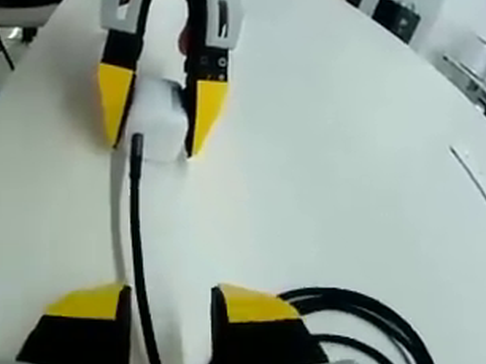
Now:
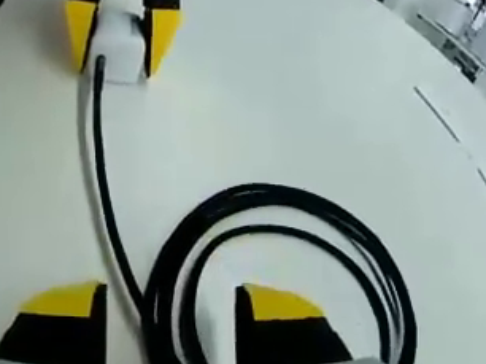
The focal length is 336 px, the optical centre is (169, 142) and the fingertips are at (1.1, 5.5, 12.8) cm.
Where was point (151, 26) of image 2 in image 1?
[195, 99]
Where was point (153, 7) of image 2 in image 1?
[198, 77]
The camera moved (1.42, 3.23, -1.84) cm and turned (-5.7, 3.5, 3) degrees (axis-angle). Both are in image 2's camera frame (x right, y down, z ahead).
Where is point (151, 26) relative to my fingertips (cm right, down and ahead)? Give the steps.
In image 1: (195, 99)
Lens distortion: too large to triangulate
Depth by eye ≈ 22.6 cm
Right of the camera ≈ -1.2 cm
Down from the camera ≈ -8.2 cm
Offset = (right, down, depth) - fingertips = (-1.2, -8.2, 22.6) - (1.1, 5.5, 12.8) = (-2.3, -13.7, 9.8) cm
Between the fingers? no
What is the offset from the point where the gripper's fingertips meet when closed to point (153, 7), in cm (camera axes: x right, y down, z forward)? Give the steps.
In image 1: (198, 77)
Lens distortion: too large to triangulate
Depth by eye ≈ 22.5 cm
Right of the camera ≈ -1.1 cm
Down from the camera ≈ -9.6 cm
Offset = (right, down, depth) - fingertips = (-1.1, -9.6, 22.5) - (1.1, 5.5, 12.8) = (-2.2, -15.1, 9.7) cm
Between the fingers? no
